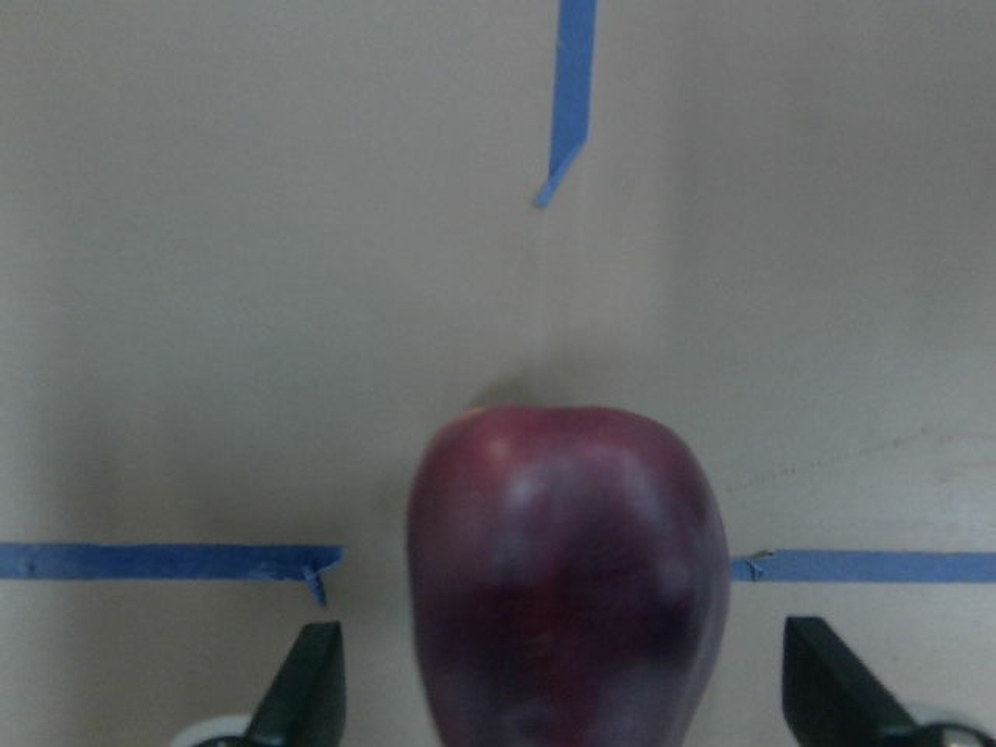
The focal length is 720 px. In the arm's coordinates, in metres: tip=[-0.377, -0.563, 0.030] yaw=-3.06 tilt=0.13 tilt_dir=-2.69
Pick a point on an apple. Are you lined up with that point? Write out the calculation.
Apple: pixel (568, 578)
Going straight down, the gripper lands at: (547, 611)
Gap right in the image ≈ 0.006 m
Gap up in the image ≈ 0.008 m
Image right, in the arm's axes = (cos(yaw), sin(yaw)) = (cos(-3.06), sin(-3.06)) = (-0.997, -0.082)
Image up, in the arm's axes = (-sin(yaw), cos(yaw)) = (0.082, -0.997)
Move = gap right · image right + gap up · image up = 0.006 · (-0.997, -0.082) + 0.008 · (0.082, -0.997) = (-0.005, -0.008) m
Target = tip + move = (-0.377, -0.563) + (-0.005, -0.008) = (-0.382, -0.571) m
Distance to move = √((-0.005)² + (-0.008)²) = 0.009 m
Lined up (within 0.02 m)? 0.009 < 0.02, so yes
